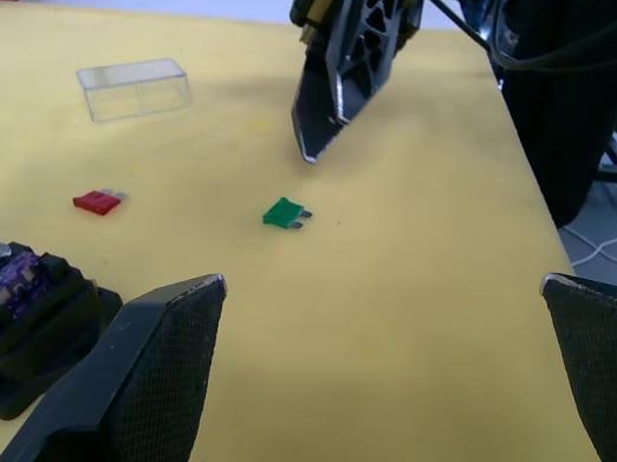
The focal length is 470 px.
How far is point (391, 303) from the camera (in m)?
0.180
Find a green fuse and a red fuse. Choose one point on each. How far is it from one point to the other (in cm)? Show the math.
Green fuse: pixel (284, 213), depth ≈ 22.3 cm
Red fuse: pixel (97, 201), depth ≈ 22.6 cm
Difference in the image plane ≈ 9.1 cm
Depth difference = 22.6 − 22.3 = 0.3 cm
Distance = √(difference in the image plane² + depth difference²) = √(9.1² + 0.3²) = 9.1 cm
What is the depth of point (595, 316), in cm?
8.2
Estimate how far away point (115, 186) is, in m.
0.243
